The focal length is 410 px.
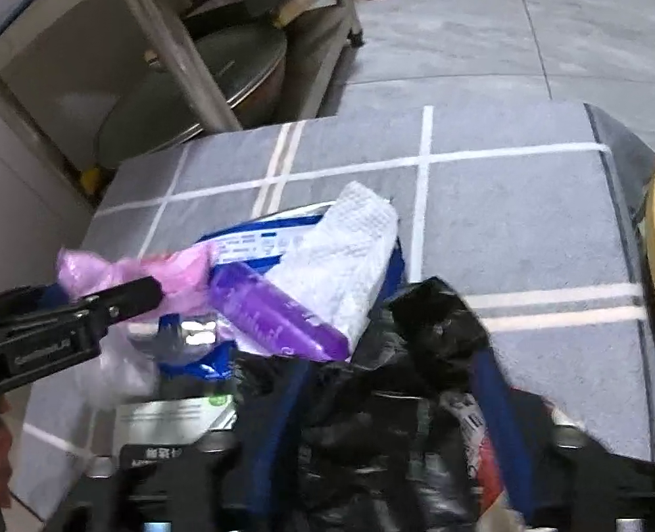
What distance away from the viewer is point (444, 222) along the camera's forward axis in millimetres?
255

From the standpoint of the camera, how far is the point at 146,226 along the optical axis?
0.36m

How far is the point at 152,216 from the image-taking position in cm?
36.7

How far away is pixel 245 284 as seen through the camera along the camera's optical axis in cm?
22.0

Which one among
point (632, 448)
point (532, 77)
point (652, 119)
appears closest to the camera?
point (632, 448)

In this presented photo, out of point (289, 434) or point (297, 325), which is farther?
point (297, 325)

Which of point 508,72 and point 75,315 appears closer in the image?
point 75,315

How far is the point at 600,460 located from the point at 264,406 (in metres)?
0.08

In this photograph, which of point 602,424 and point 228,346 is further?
point 228,346

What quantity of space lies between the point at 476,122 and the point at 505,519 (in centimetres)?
27.3

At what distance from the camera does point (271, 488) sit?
0.07 meters

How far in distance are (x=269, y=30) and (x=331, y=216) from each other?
432 millimetres

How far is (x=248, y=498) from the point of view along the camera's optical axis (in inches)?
2.63

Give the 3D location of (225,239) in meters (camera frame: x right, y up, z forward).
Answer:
(-0.068, 0.017, 0.266)

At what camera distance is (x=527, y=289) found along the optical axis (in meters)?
0.21

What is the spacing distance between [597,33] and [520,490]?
3.195 ft

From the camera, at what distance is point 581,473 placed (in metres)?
0.06

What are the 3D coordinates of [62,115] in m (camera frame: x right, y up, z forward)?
(-0.475, 0.253, 0.561)

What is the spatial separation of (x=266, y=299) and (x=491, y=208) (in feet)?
0.50

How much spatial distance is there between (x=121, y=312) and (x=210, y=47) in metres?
0.52

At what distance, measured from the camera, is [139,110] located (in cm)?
52.9

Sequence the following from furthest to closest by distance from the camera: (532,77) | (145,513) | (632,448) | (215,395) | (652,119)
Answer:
1. (532,77)
2. (652,119)
3. (215,395)
4. (632,448)
5. (145,513)

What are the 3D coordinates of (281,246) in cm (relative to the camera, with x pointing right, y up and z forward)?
(-3.0, 1.2, 26.2)
